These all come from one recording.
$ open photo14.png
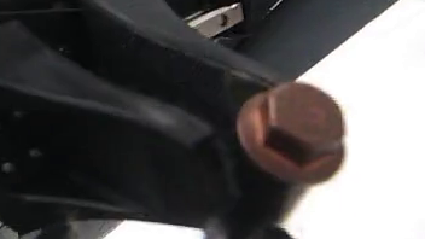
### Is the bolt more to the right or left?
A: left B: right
B

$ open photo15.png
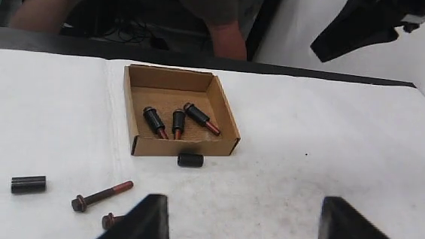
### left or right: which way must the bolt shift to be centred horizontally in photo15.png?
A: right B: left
A

